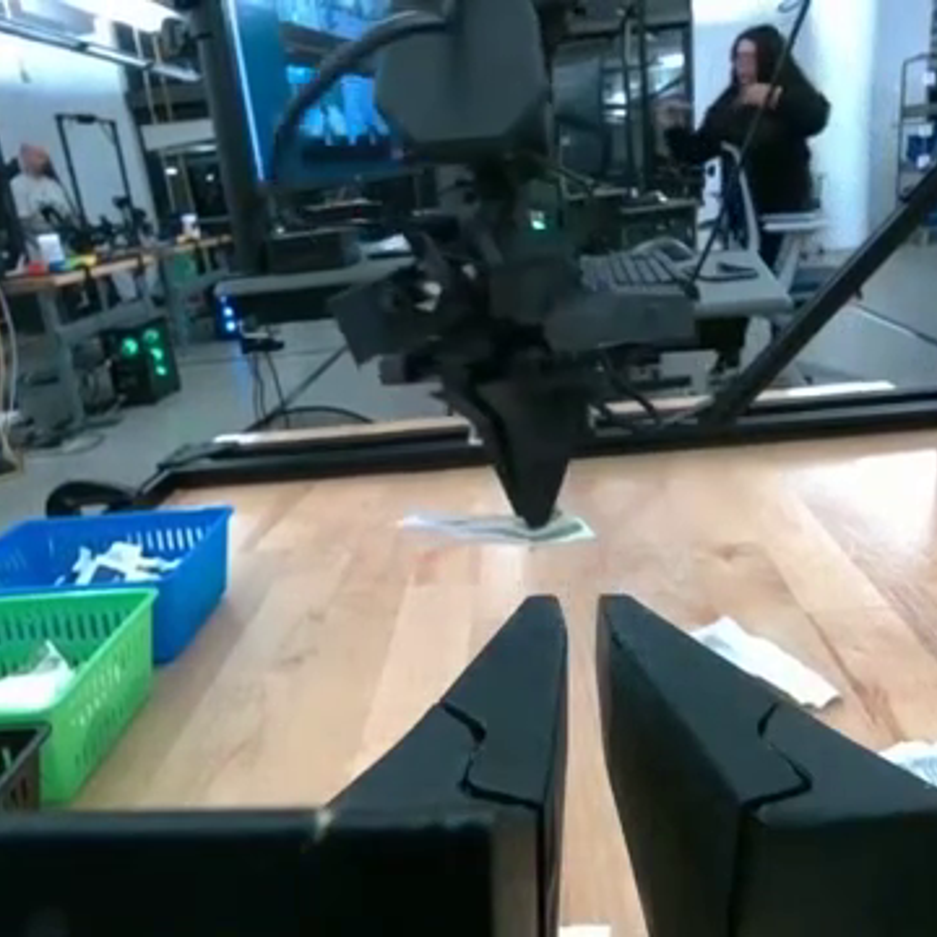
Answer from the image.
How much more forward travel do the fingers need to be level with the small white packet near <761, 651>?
About 279 mm.
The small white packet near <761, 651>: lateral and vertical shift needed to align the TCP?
Just 126 mm right and 176 mm down.
